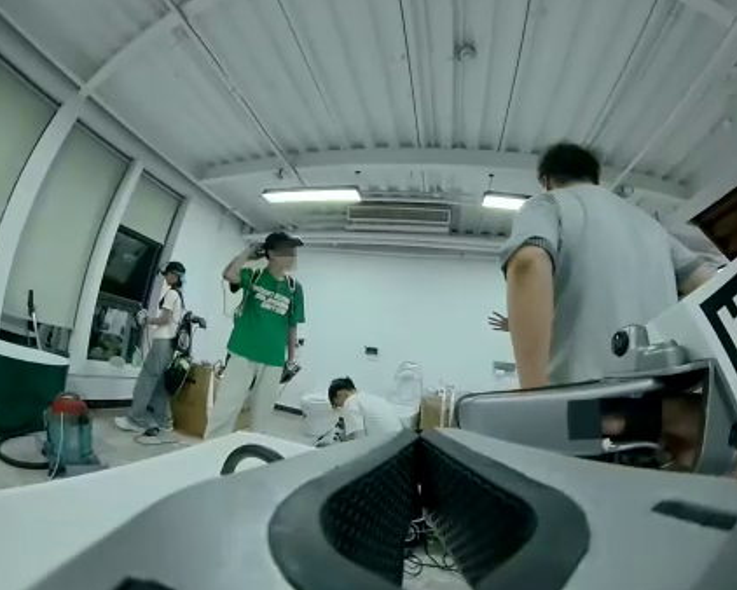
Query: Which is at a greater distance from the camera, pixel (x=254, y=194) or pixel (x=287, y=447)? Reply in plain English.
Result: As for pixel (x=254, y=194) and pixel (x=287, y=447), the farther away is pixel (x=254, y=194).
Query: Give the range difference of pixel (x=433, y=152) relative to pixel (x=540, y=128). A rough figure will do. Reply in plain English.
Result: Relative to pixel (x=540, y=128), pixel (x=433, y=152) is further back by 0.5 meters.
Query: please estimate depth for pixel (x=371, y=178)
A rough figure will do. Reply in plain English.
Result: The picture puts pixel (x=371, y=178) at a depth of 3.0 meters.
Query: How far does pixel (x=404, y=166) lie from the point of view of this shot? A rough figure will do. Reply in plain English.
Result: The distance from the camera to pixel (x=404, y=166) comes out to 2.4 meters.
Query: Could you tell me how far apart pixel (x=404, y=166) and pixel (x=371, y=178) really are? A rough figure will do. Reply in plain English.
Result: Pixel (x=404, y=166) and pixel (x=371, y=178) sit about 0.7 meters from each other.
Query: How far apart, point to point, are pixel (x=254, y=194) and pixel (x=287, y=447)? A rough figure will do. Reply in plain English.
Result: The real-world distance between pixel (x=254, y=194) and pixel (x=287, y=447) is approximately 3.5 meters.
Query: how far is it pixel (x=433, y=152) to pixel (x=357, y=138)
A rough figure will do. Reply in plain English.
Result: The straight-line distance between pixel (x=433, y=152) and pixel (x=357, y=138) is 0.8 meters.
